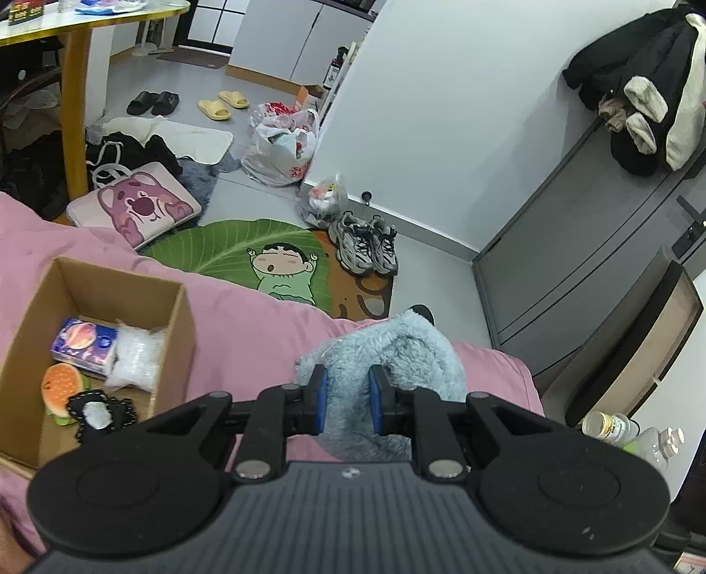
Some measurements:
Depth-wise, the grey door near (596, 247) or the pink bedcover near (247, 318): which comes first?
the pink bedcover

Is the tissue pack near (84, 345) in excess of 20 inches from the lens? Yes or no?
no

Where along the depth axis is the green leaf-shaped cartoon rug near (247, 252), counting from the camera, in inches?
40.7 inches

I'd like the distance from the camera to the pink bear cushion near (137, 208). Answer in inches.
32.1 inches

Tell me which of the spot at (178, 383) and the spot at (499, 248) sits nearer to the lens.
the spot at (178, 383)

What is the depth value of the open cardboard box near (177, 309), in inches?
9.6 inches

